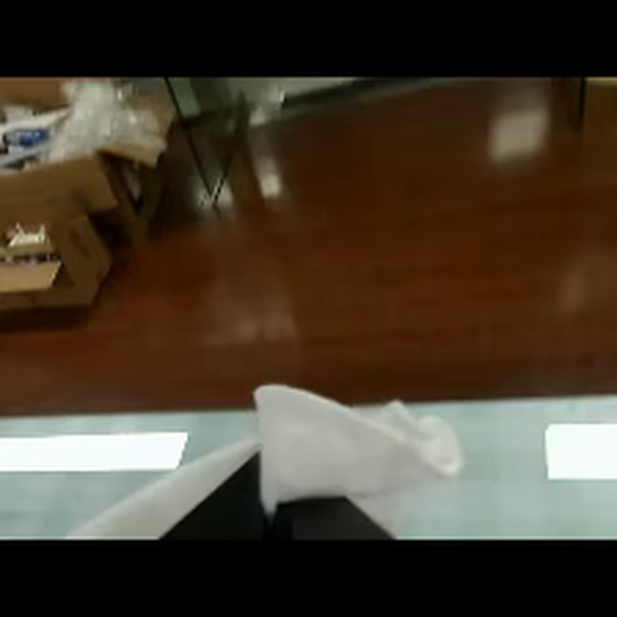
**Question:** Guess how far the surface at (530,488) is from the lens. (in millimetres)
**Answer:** 607 mm

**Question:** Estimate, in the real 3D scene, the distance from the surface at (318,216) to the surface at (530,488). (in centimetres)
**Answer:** 156.2 cm

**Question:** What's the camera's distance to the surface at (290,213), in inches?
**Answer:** 83.4 in

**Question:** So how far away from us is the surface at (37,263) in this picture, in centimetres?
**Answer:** 218.2 cm

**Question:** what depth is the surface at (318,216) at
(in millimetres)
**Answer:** 2064 mm

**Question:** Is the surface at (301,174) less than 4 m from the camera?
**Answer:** yes

